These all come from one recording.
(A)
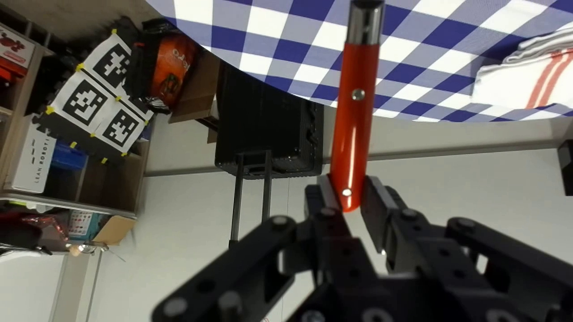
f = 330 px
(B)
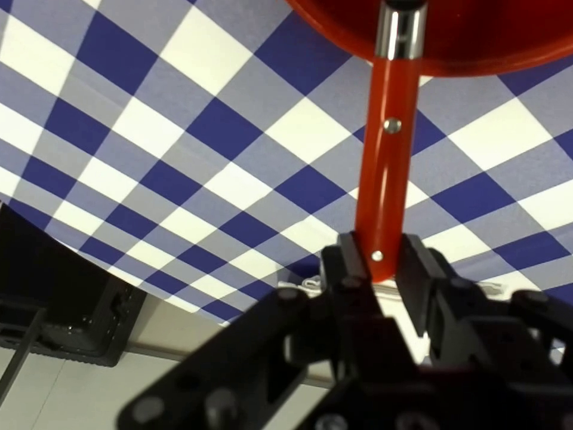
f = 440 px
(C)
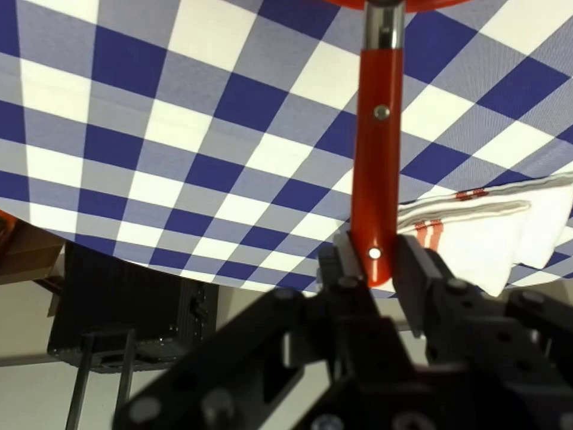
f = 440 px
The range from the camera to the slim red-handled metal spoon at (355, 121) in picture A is fifteen centimetres.
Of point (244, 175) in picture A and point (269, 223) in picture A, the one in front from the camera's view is point (269, 223) in picture A.
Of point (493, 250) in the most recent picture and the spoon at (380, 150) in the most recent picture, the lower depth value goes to the spoon at (380, 150) in the most recent picture.
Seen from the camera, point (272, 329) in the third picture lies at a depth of ten centimetres.
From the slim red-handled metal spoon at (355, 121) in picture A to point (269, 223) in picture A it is six centimetres.
